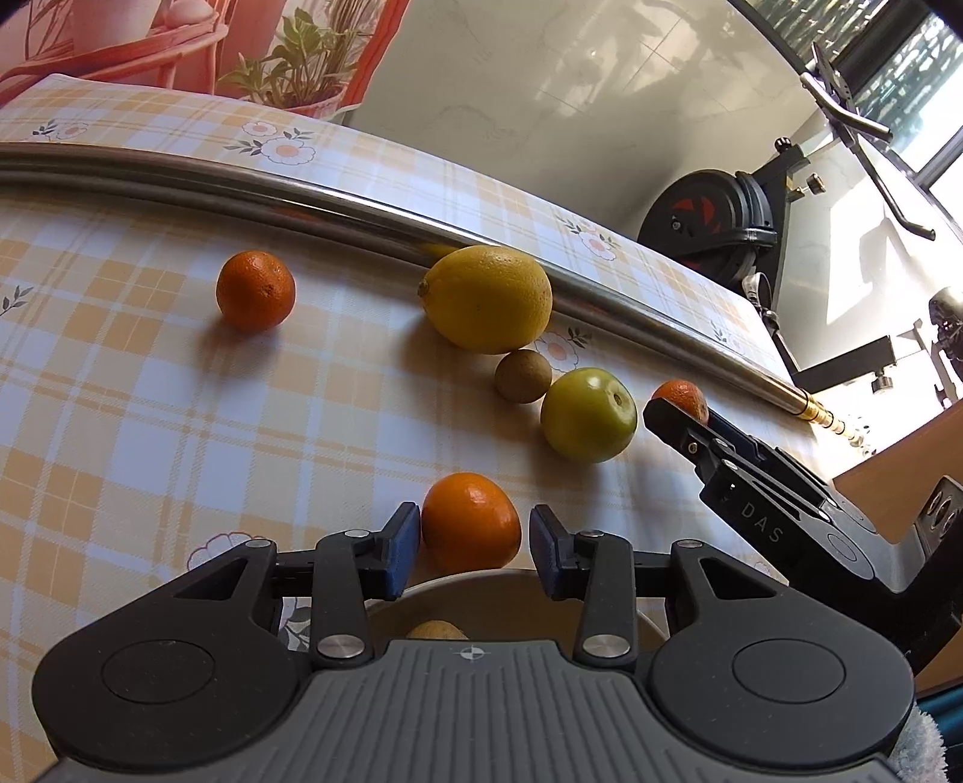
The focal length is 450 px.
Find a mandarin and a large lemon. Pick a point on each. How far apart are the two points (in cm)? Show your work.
Mandarin: pixel (256, 283), depth ≈ 16.0 cm
Large lemon: pixel (486, 297), depth ≈ 19.8 cm
Offset across the image ≈ 9.2 cm
Depth offset = 19.8 - 16.0 = 3.8 cm
Straight-line distance = √(offset across the image² + depth offset²) = √(9.2² + 3.8²) = 10.0 cm
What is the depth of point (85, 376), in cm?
13.2
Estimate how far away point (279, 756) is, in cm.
3.7
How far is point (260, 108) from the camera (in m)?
0.277
